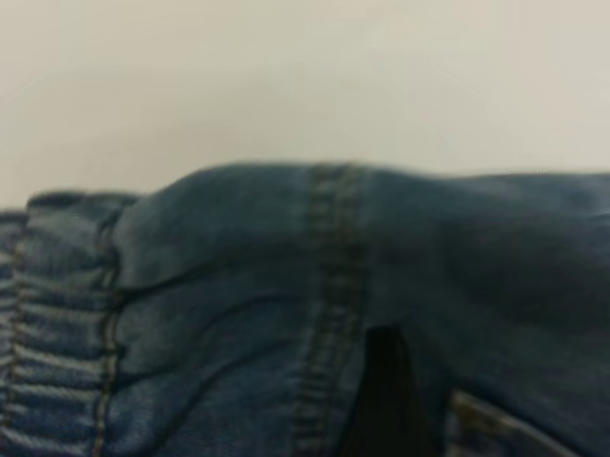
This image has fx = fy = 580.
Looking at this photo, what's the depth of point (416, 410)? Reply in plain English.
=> Looking through the camera, point (416, 410) is about 3.6 inches away.
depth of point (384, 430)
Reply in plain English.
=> The z-distance from the camera to point (384, 430) is 3.5 inches.
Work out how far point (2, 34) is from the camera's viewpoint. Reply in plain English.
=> Point (2, 34) has a depth from the camera of 7.4 inches.
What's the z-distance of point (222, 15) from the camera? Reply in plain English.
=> The distance from the camera to point (222, 15) is 8.2 inches.
